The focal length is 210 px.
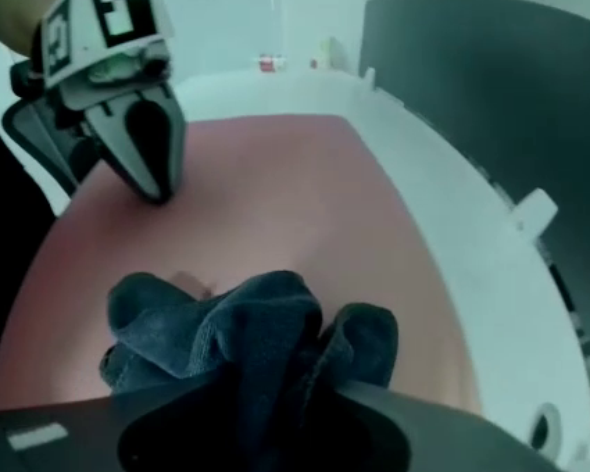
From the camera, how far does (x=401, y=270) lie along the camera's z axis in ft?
0.49

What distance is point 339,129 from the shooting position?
11.93 inches

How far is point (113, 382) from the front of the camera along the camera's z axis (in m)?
0.08

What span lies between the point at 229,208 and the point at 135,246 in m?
0.09

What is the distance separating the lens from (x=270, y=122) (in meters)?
0.31

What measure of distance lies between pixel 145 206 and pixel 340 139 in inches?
9.99

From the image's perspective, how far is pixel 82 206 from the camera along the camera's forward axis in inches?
7.56

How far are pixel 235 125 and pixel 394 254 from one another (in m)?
0.29

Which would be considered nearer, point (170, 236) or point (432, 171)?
point (170, 236)

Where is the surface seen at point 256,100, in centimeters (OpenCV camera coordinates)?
(-7.3, -27.9, 40.0)

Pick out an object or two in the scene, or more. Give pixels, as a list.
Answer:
- dark blue cloth (245, 331)

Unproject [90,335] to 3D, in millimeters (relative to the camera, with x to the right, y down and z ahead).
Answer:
(-148, 67, 101)

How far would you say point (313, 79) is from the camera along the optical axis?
543 millimetres

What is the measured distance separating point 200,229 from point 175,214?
37 mm

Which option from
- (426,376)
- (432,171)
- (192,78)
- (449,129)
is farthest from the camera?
(192,78)

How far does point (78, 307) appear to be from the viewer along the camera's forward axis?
0.369 feet

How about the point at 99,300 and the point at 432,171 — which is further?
the point at 432,171

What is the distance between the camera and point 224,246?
158 mm
